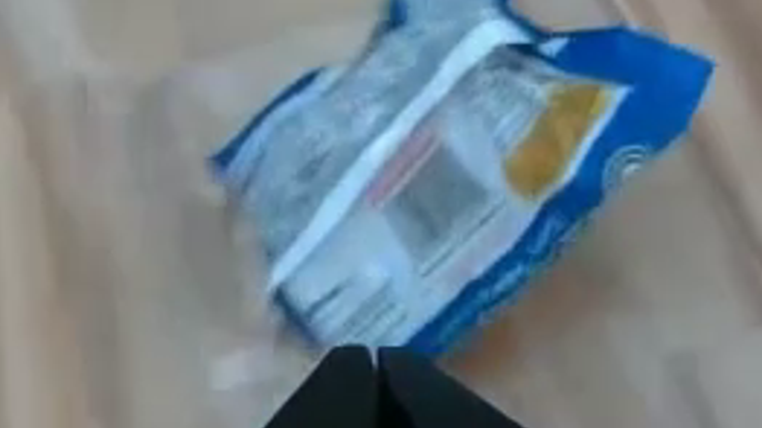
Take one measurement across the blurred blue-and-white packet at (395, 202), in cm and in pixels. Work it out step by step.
True size: about 10.9 cm
Endpoints: (287, 323), (548, 33)
Apparent size = sqrt((548 - 287)^2 + (323 - 33)^2) = 390 px
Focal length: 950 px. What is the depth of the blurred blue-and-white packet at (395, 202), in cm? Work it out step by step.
Distance = focal length * true size / apparent size = 950 * 10.9 / 390 = 26.6 cm
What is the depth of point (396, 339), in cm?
25.9
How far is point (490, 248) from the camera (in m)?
0.250
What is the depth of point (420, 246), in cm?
25.9
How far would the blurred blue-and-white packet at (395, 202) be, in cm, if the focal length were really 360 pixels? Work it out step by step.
Distance = focal length * true size / apparent size = 360 * 10.9 / 390 = 10.1 cm
